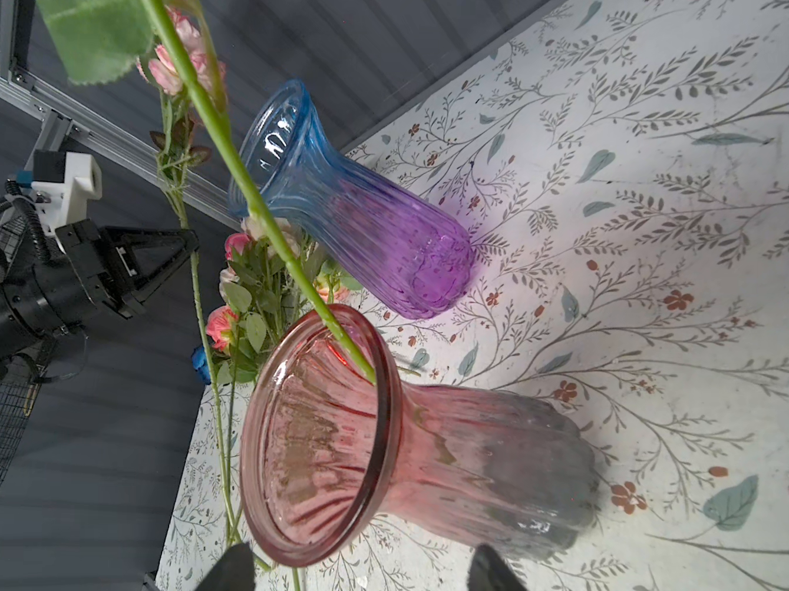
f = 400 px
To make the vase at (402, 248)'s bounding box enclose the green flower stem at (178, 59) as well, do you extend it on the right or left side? Left
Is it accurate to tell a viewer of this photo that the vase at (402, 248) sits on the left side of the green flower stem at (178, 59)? No
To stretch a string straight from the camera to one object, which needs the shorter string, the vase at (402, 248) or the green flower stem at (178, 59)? The green flower stem
